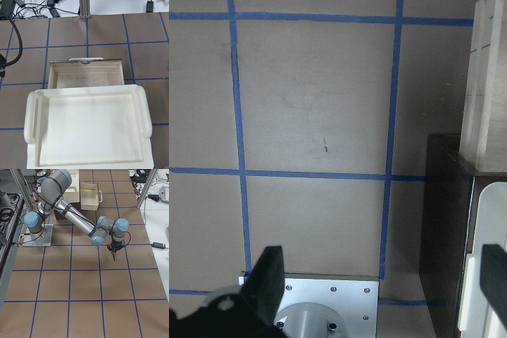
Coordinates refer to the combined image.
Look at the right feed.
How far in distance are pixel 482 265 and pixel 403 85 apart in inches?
15.41

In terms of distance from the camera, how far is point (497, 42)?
314 millimetres

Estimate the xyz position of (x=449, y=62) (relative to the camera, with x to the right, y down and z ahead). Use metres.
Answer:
(0.164, -0.157, 0.476)

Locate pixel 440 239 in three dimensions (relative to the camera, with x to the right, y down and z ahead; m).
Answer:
(0.135, 0.093, 0.426)

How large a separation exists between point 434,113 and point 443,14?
14.1cm

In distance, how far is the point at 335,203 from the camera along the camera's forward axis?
0.55m

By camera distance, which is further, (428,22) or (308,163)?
(308,163)

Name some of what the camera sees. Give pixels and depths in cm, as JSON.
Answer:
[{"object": "dark cabinet", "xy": [444, 232], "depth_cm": 40.5}]

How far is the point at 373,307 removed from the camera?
0.59 metres

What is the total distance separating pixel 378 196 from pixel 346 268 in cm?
14.6

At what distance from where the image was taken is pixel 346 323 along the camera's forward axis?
600mm

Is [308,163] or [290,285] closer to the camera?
[308,163]

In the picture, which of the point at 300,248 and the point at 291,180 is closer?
the point at 291,180

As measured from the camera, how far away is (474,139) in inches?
13.70

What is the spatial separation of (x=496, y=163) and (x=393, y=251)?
0.26 meters

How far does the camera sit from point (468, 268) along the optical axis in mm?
326

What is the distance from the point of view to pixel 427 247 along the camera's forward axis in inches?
20.07

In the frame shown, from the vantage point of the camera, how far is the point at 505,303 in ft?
0.38
